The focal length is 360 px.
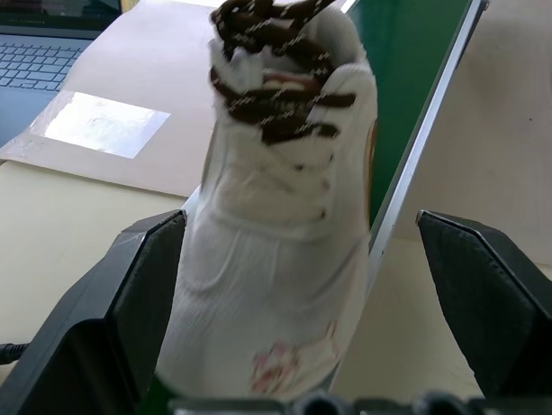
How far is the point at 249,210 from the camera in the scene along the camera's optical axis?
0.429 feet

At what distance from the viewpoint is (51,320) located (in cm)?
5.9

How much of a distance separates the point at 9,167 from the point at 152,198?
0.124 m

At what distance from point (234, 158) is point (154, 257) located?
0.179 ft

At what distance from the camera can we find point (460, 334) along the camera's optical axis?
8.3cm

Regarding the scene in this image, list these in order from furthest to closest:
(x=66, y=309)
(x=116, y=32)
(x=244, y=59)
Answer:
(x=116, y=32)
(x=244, y=59)
(x=66, y=309)

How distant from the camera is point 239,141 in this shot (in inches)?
4.67

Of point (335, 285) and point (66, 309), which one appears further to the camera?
point (335, 285)

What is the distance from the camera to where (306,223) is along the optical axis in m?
0.133

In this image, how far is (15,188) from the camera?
25.3 cm

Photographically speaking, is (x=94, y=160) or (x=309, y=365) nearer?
(x=309, y=365)

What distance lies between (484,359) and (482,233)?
0.027m

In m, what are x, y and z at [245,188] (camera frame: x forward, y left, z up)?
(0.127, 0.011, 0.007)

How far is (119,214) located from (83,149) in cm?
7.7

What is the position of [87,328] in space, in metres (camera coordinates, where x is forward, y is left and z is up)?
(0.060, 0.032, -0.021)

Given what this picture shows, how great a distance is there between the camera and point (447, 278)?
89 millimetres

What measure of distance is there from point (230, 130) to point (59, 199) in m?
0.187

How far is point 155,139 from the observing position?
276mm

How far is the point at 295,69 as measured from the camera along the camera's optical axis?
112 mm

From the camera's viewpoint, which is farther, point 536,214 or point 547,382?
point 536,214

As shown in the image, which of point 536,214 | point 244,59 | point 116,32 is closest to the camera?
point 244,59

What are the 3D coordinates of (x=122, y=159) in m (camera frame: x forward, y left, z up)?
(0.265, 0.116, 0.036)

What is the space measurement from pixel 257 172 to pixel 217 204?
0.020 metres
